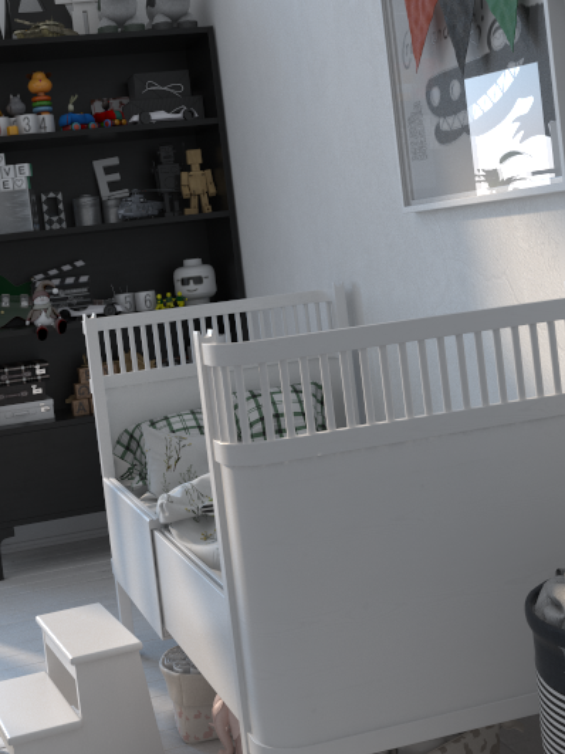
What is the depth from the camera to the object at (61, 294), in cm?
424.6
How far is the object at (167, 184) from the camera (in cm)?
428.5
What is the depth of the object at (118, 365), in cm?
426.3
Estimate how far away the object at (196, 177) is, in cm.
424.7
